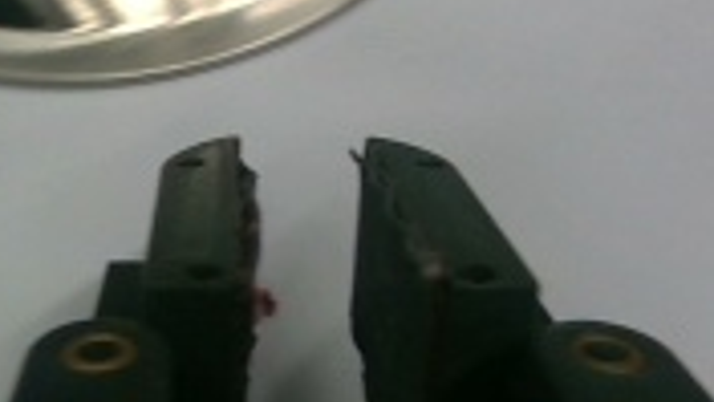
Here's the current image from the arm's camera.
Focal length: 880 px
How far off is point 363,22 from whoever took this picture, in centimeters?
Around 15.6 cm.
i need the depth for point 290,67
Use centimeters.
Around 15.0 cm.
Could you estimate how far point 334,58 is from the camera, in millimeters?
151 mm or so.
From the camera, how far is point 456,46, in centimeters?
Close to 15.5 cm.
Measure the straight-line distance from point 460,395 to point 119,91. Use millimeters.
They're about 94 mm apart.
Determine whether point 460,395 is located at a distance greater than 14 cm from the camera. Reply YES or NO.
NO
